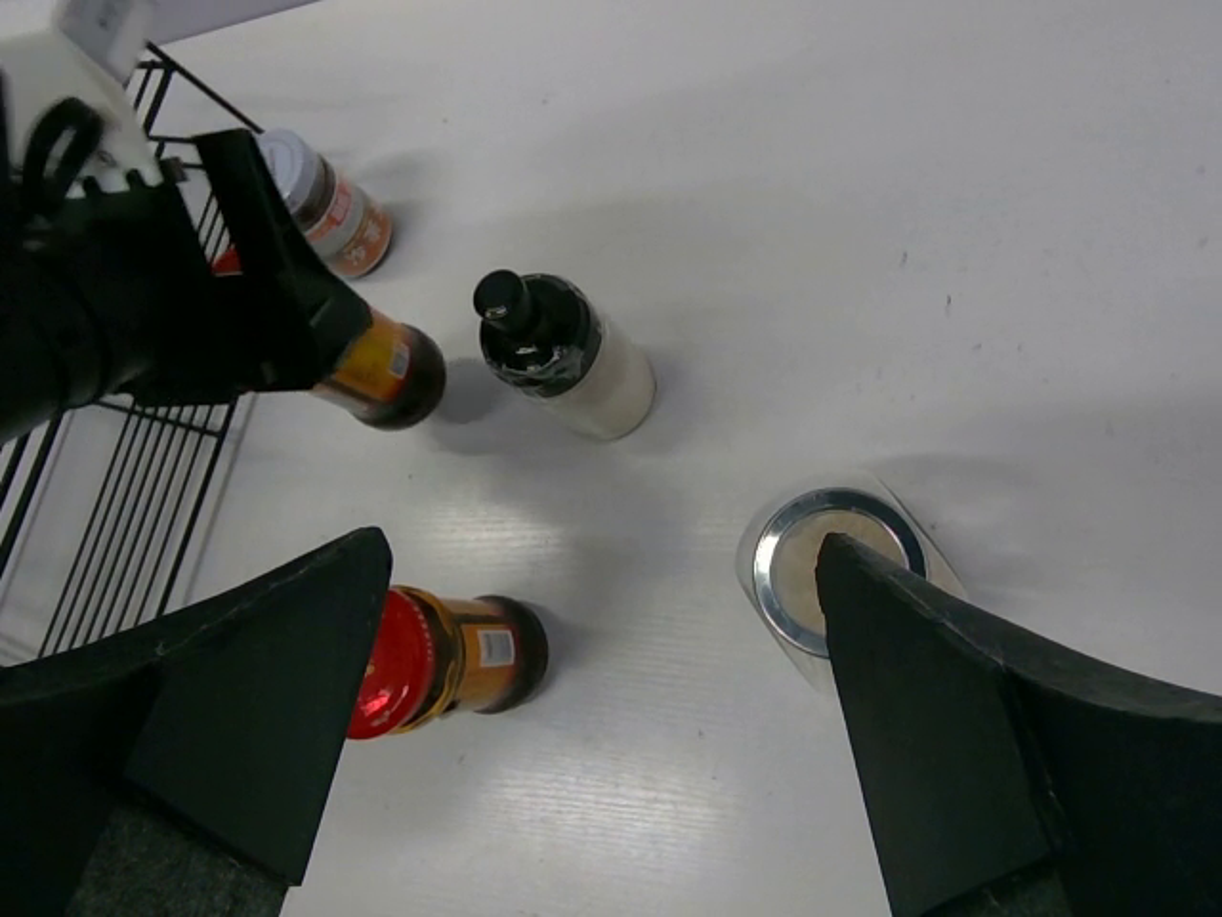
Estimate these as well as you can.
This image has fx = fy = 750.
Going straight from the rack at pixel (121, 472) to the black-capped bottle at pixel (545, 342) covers 0.43 m.
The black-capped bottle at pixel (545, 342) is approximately 0.05 m in width.
